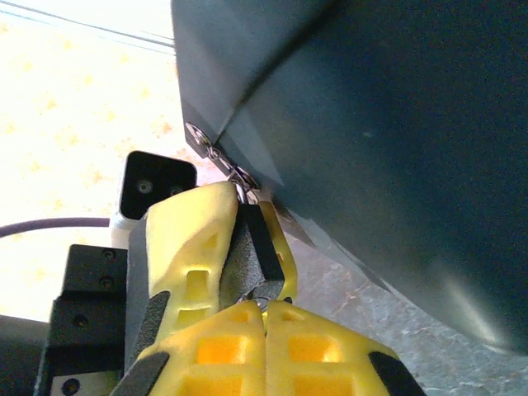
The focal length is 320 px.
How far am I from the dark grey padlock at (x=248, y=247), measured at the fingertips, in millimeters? 21mm
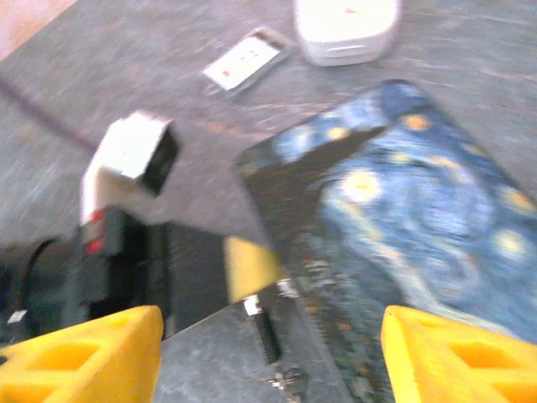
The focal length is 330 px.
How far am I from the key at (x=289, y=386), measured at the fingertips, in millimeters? 149mm
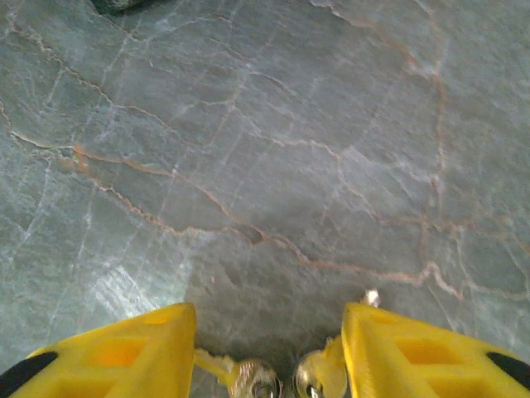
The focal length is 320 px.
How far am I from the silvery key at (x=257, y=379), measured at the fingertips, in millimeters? 22mm
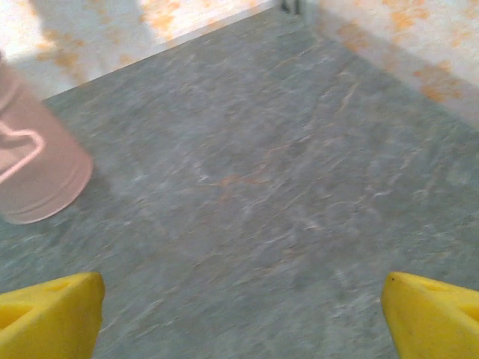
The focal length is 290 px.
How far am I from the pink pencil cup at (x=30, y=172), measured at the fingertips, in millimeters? 217mm
